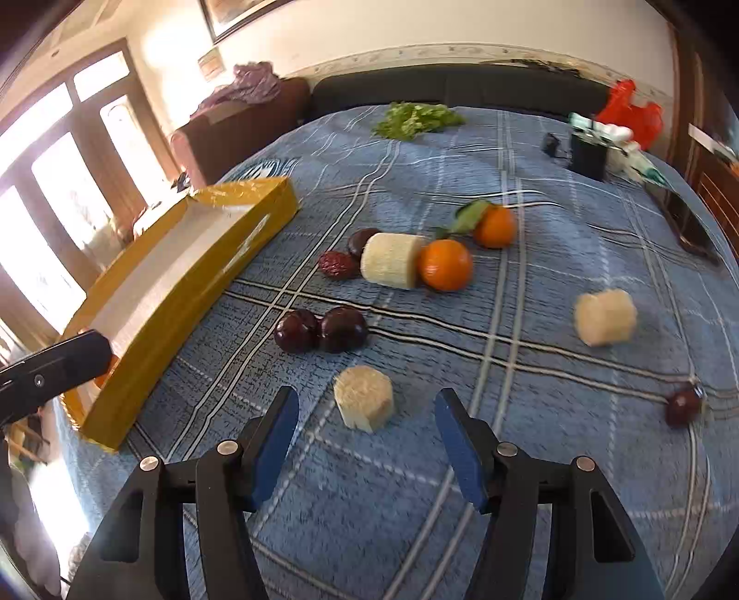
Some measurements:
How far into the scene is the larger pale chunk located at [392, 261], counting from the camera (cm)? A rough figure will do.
About 17 centimeters
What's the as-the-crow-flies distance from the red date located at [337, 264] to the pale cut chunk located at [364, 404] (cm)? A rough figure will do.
About 11 centimeters
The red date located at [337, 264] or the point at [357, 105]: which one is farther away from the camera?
The point at [357, 105]
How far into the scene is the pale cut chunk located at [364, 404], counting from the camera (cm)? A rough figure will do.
About 13 centimeters
